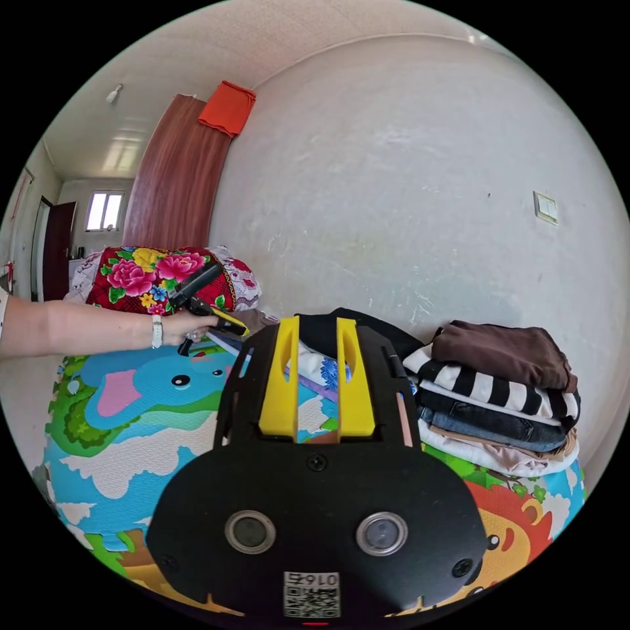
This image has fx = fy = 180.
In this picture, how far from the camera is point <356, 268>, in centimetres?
90.2

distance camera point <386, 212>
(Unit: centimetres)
76.3

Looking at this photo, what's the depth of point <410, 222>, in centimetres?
71.2

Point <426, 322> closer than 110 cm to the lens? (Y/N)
Y

